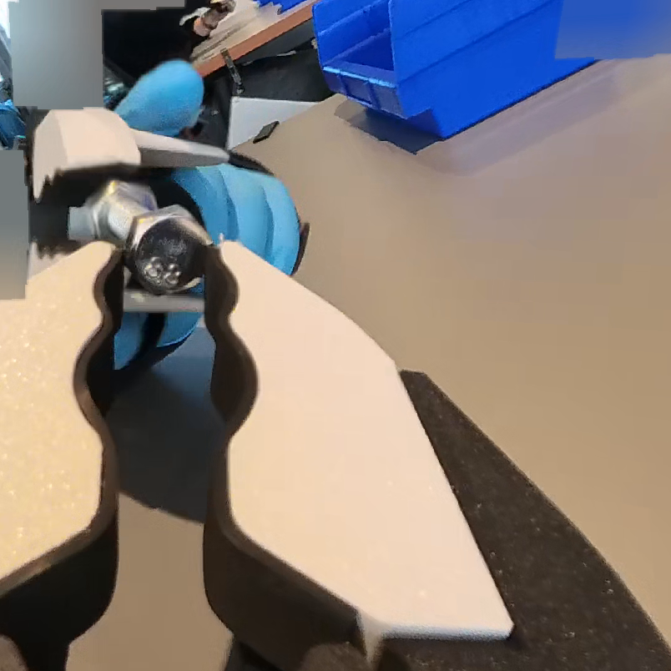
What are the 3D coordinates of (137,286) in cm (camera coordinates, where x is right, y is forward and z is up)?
(-4.3, 13.8, 1.0)

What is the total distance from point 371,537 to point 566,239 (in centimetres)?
27.3

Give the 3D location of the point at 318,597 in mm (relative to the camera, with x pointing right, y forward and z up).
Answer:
(-3, 70, -26)

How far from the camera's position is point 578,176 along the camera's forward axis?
0.369 metres

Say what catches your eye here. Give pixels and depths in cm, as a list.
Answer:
- beige table [614, 358]: 25.4 cm
- blue glove [241, 219]: 24.6 cm
- shaft [111, 215]: 14.5 cm

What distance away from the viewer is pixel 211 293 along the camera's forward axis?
123mm

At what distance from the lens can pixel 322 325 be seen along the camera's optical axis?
108mm

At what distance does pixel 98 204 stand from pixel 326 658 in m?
0.117

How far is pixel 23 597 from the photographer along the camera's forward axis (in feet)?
0.205

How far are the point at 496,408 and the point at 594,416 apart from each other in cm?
3.0

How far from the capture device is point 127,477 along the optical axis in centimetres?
29.6

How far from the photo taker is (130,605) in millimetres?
231

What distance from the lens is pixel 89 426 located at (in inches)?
3.24

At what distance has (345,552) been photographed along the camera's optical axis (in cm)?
7.5
